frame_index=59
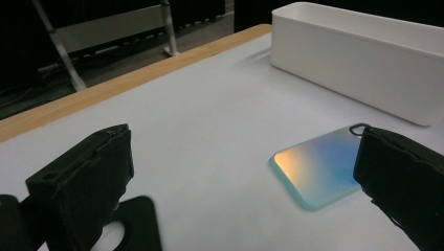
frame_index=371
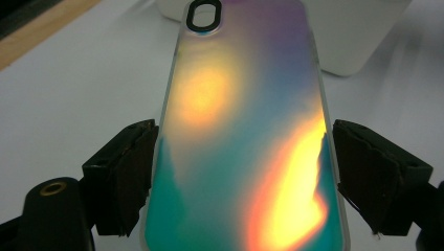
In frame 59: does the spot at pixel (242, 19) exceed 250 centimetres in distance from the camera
no
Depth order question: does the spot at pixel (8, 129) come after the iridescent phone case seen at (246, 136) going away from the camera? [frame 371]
yes
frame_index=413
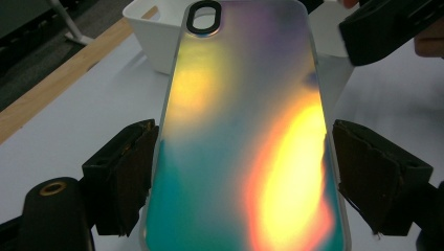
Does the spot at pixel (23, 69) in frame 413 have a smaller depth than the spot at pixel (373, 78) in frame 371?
no
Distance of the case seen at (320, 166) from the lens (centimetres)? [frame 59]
25.6 centimetres
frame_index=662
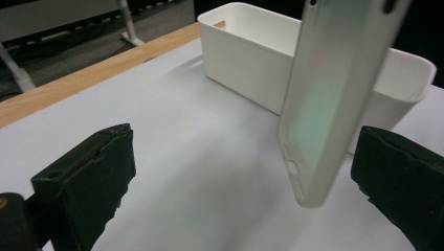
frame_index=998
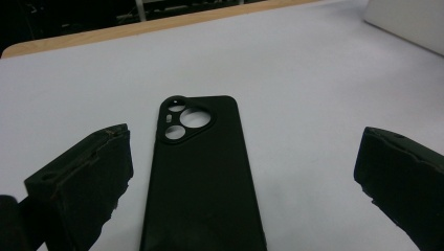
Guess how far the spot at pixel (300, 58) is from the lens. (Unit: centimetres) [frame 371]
9.9 centimetres
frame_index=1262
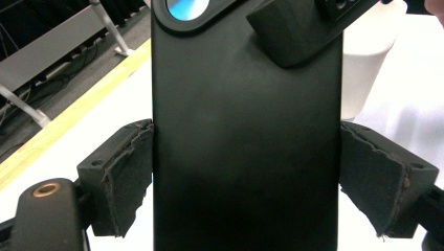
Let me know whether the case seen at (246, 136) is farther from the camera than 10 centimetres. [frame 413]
no
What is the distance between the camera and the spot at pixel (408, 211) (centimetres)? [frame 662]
7.0 centimetres
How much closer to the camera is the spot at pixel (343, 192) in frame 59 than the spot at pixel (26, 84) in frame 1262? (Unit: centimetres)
145.7 centimetres
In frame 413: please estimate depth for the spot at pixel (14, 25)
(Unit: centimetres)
132.0 centimetres
